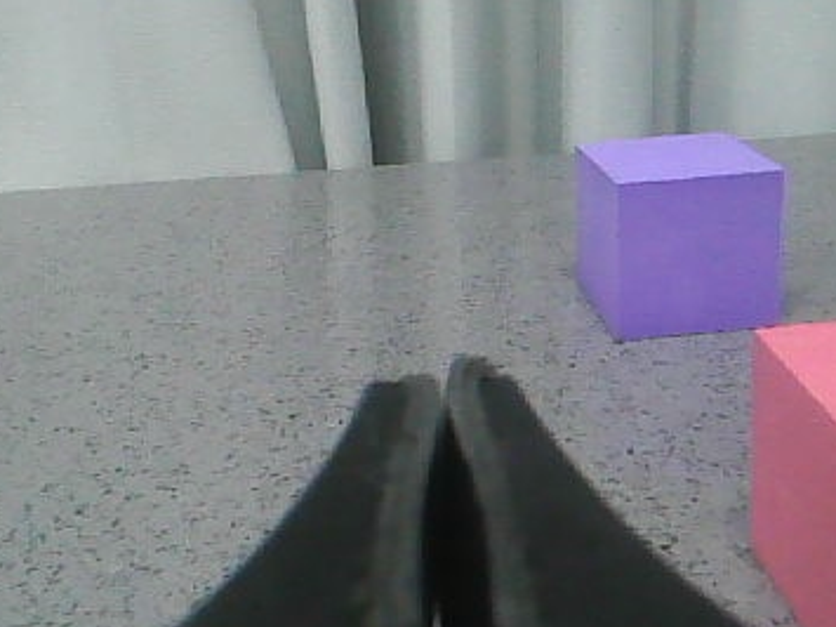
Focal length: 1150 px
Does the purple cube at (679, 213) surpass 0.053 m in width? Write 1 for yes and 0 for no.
1
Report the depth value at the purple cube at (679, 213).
approximately 406 mm
